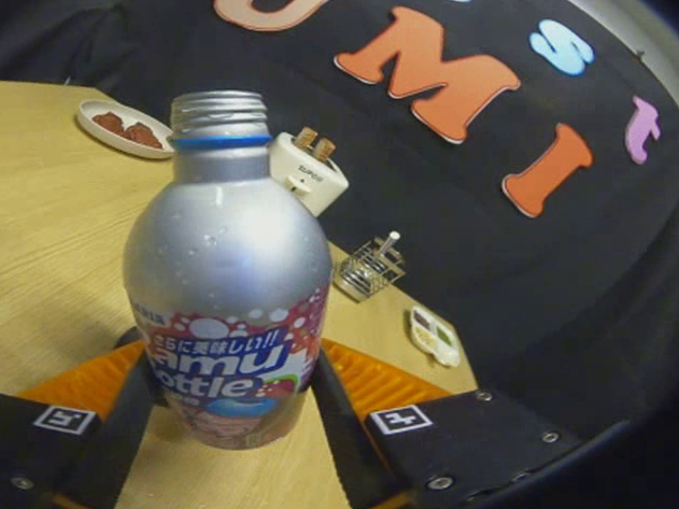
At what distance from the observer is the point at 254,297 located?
0.085 meters

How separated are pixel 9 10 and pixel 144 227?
2.659 feet

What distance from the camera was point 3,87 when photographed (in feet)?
1.006

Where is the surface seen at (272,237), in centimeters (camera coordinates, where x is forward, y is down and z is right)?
(8.9, -0.5, -1.7)

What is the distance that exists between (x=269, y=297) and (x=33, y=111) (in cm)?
55.0

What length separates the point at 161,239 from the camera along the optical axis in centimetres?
8.2

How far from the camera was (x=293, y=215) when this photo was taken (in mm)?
96

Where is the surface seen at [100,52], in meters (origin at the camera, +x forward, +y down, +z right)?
(0.537, -0.538, -0.507)

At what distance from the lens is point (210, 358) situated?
0.090 meters

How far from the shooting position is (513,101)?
2.140ft

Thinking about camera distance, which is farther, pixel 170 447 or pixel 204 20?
pixel 204 20

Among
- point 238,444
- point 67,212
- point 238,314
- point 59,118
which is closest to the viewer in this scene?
point 238,314

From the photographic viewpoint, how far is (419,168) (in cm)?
72.3

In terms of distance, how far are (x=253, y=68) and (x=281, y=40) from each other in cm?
9.5

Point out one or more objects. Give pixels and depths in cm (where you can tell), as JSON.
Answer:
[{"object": "small wire rack", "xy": [370, 265]}, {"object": "bottle", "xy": [225, 273], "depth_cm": 8.2}, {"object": "small white plate", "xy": [123, 127]}, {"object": "bench", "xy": [1, 177], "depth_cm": 22.1}]

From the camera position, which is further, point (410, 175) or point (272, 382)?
point (410, 175)

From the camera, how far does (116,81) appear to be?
614 millimetres

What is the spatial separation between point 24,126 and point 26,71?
369mm
